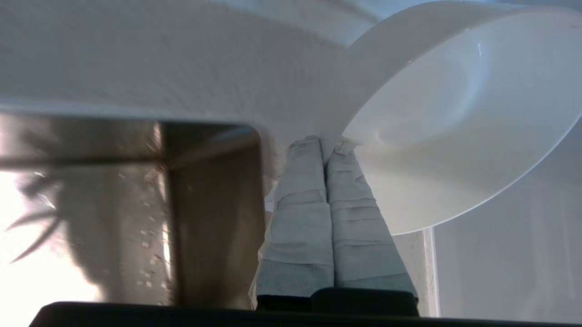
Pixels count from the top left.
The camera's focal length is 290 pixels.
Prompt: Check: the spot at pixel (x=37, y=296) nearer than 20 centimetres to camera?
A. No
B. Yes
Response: A

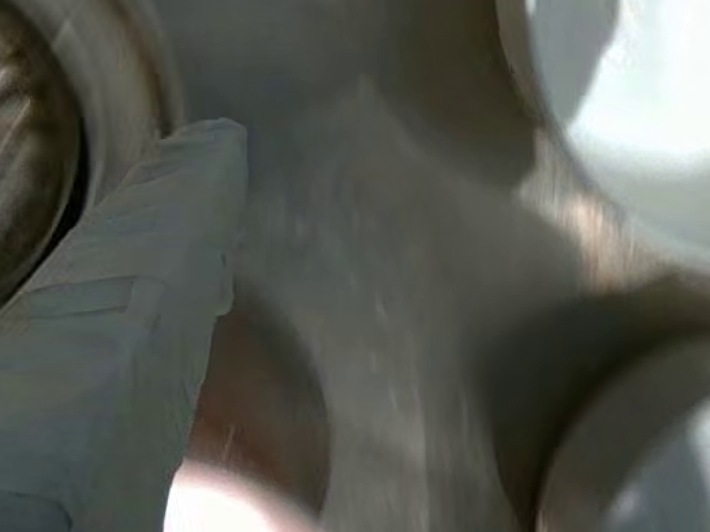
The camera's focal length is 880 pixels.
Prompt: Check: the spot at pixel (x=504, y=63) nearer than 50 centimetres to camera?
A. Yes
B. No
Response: A

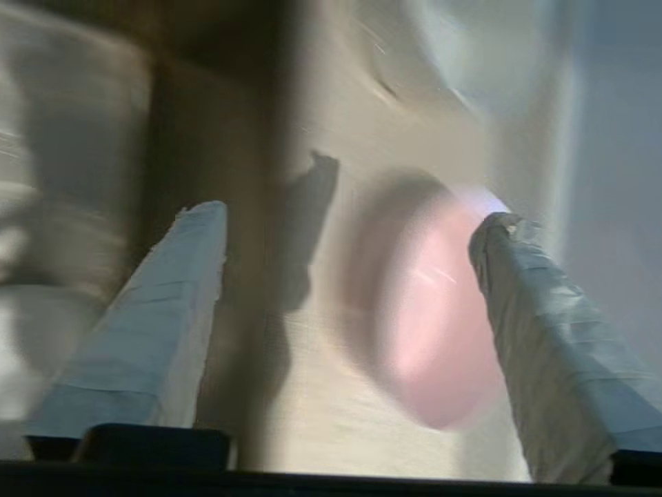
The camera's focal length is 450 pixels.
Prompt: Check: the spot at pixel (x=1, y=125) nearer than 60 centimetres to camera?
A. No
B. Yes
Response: B

